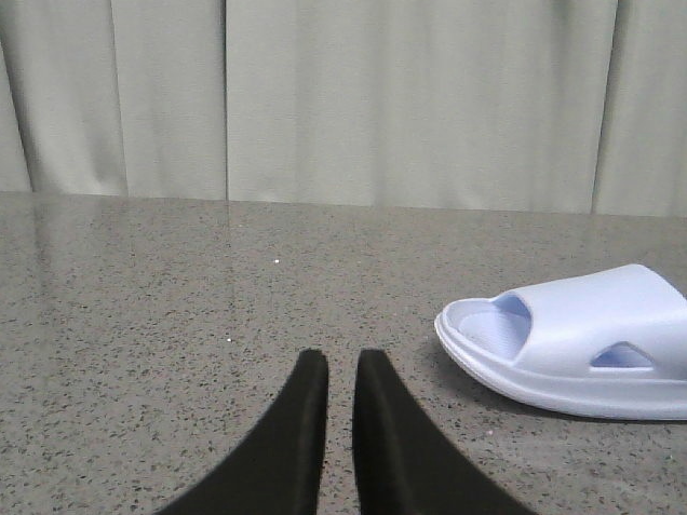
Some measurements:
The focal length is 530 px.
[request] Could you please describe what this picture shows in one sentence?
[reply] A white slipper lies on a speckled grey-brown surface in front of a pale curtain, with dark gripper fingers visible at the bottom edge.
[request] Judging from the image, how far is the slipper at (581, 344) from the point at (271, 135)?
[reply] 43.8 cm
[request] Find the distance between the point at (242, 24) and the camera.
[reply] 57.1 cm
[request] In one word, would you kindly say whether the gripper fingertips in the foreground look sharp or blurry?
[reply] Blurry
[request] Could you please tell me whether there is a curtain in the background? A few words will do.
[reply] Yes, there is.
[request] depth from camera for the slipper at (581, 344)
[reply] 27.2 cm
